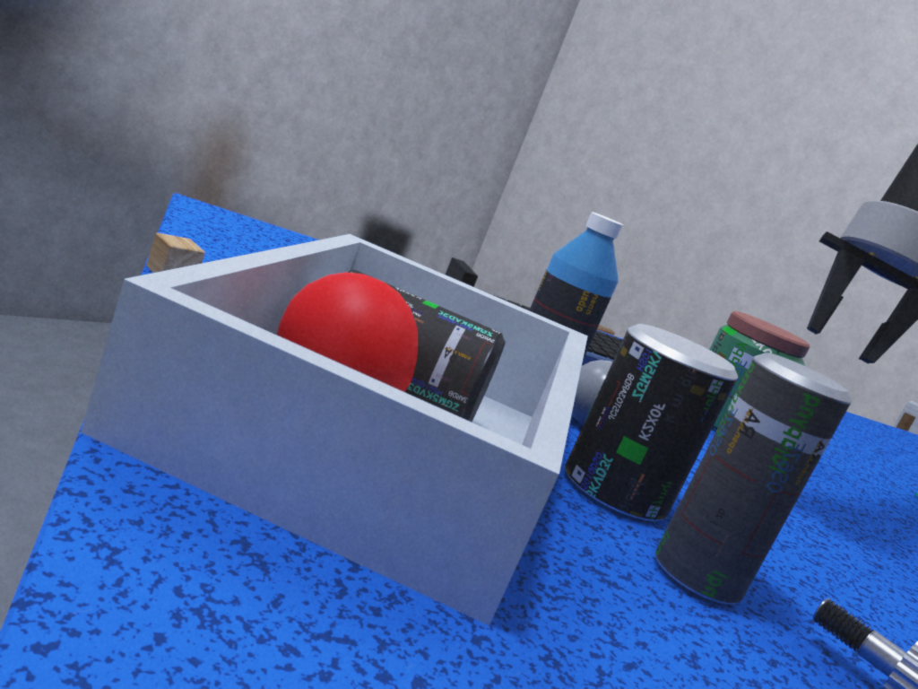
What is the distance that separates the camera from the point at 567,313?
71.6 centimetres

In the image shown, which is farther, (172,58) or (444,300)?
(172,58)

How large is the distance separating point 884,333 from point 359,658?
1.506 feet

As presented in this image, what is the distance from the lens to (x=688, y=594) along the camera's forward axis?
1.461 ft

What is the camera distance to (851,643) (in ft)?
1.403

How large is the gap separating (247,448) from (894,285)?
2.858 metres

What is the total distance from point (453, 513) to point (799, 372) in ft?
0.667

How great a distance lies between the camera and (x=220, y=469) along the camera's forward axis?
35.5 centimetres

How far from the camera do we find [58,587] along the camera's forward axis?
0.271 m

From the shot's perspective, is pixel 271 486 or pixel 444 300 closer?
pixel 271 486

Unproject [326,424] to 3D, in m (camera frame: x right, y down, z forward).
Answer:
(-0.055, 0.034, 0.341)

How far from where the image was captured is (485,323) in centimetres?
61.4

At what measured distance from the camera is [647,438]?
49.5cm

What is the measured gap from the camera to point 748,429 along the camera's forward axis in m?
0.424

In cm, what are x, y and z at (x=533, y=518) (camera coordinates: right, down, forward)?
(3.1, 7.1, 33.2)

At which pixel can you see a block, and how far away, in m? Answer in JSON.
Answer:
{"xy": [173, 253], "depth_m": 0.595}

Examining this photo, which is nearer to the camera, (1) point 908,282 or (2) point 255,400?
(2) point 255,400

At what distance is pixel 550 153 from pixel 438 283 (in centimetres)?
321.5
